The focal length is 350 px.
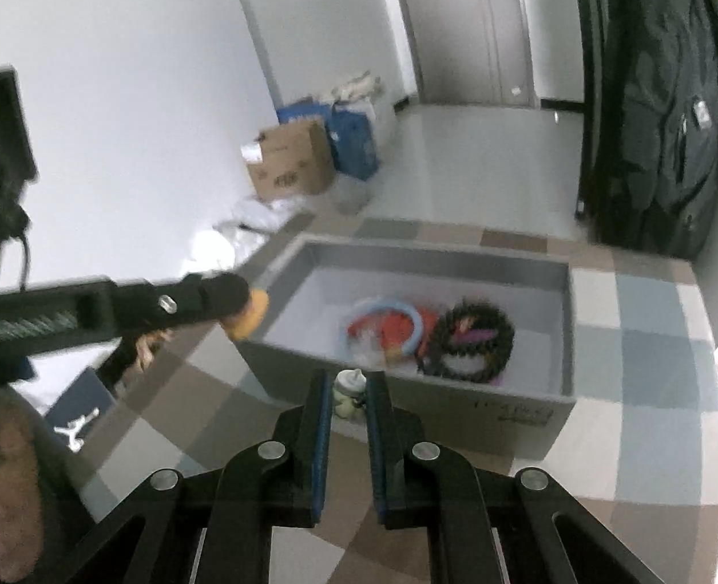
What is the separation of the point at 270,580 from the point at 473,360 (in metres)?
0.17

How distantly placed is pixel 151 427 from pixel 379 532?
0.18 meters

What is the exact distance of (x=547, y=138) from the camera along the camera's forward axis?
59.67 inches

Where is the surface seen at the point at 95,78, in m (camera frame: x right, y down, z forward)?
(-0.725, -0.594, 0.635)

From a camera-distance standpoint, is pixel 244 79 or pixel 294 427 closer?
pixel 294 427

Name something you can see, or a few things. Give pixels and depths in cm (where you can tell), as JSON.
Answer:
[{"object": "checked tabletop", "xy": [643, 350], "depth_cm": 18.2}, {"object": "grey open box", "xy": [566, 304]}, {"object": "light blue ring", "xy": [412, 316]}, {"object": "small pale green-white trinket", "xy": [349, 390], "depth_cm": 11.9}, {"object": "black beaded bracelet", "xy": [477, 336]}]

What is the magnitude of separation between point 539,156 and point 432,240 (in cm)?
141.4

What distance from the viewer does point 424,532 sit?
0.474ft

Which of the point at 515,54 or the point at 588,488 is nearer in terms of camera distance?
the point at 588,488

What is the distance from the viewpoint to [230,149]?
3.678ft

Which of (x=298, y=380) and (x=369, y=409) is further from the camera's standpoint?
(x=298, y=380)

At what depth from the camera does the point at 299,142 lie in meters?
1.05

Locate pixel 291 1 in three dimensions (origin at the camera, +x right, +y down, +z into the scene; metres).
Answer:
(-0.292, -1.303, 1.166)

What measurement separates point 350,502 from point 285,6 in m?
1.71

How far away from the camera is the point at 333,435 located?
199 millimetres

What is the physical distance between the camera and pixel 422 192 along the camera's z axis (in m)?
1.29

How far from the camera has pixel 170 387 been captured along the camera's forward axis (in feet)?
0.82

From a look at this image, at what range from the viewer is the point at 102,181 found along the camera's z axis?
0.76 metres
